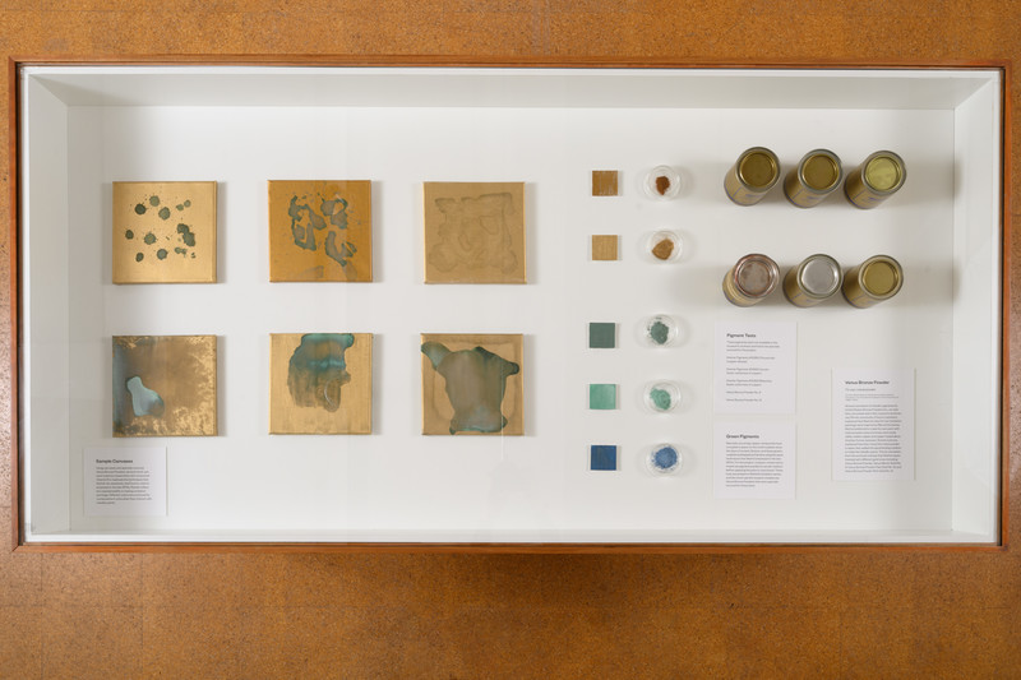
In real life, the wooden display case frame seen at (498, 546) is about 6 feet long.
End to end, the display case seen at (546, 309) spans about 6 feet.
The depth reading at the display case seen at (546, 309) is 4 feet.
